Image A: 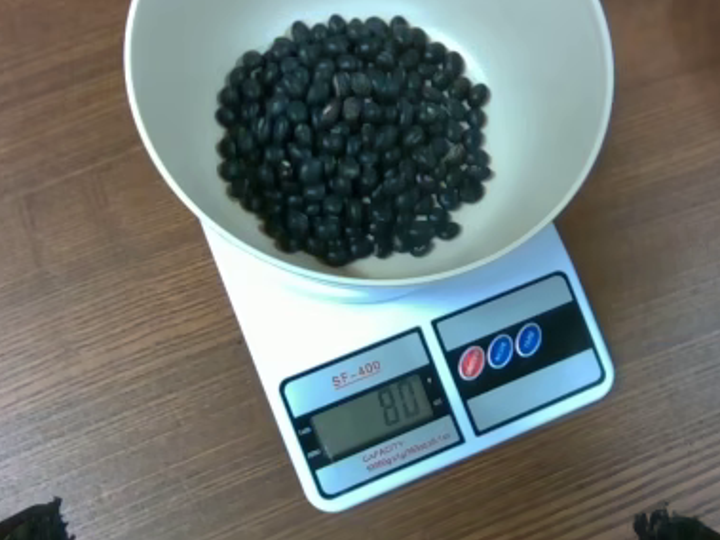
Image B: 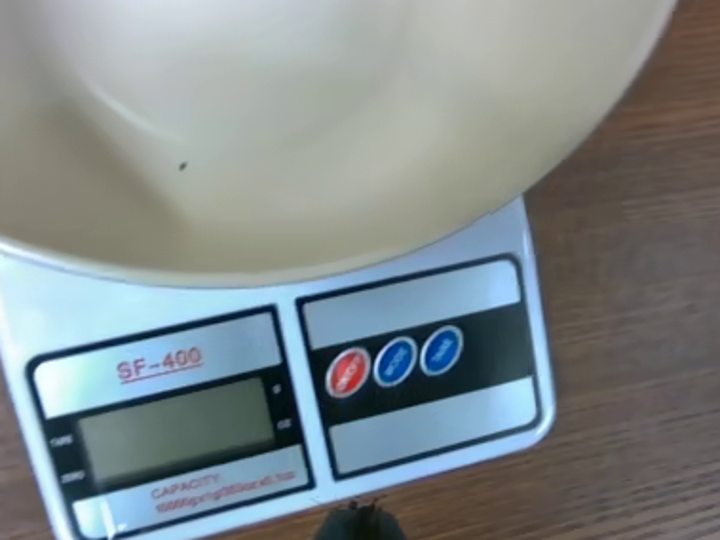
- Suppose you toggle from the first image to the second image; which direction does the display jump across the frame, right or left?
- Left.
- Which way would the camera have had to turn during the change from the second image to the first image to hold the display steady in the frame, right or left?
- Right.
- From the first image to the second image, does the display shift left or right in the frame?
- Left.
